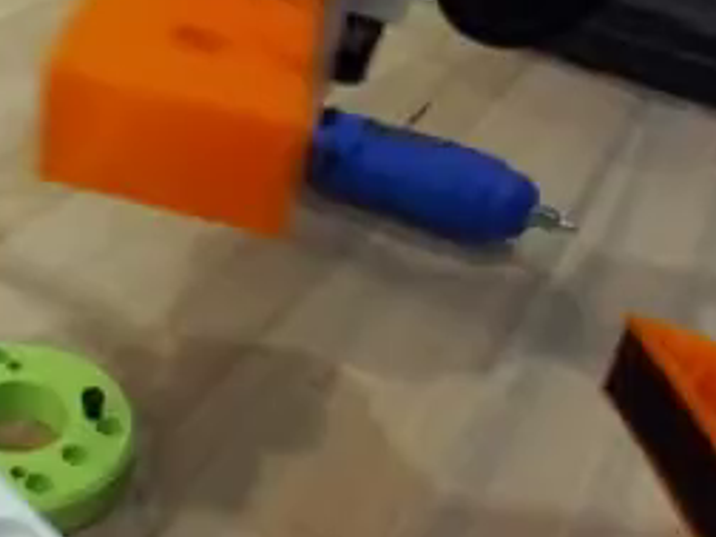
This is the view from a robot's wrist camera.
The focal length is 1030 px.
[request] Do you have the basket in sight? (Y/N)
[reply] N
[request] Can you see the round light-green disc? (Y/N)
[reply] Y
[request] Give the pixel coordinates of a blue-handled screwdriver. Not visible? Then just say 'None'.
[reply] [421, 180]
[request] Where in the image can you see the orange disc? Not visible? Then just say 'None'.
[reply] None
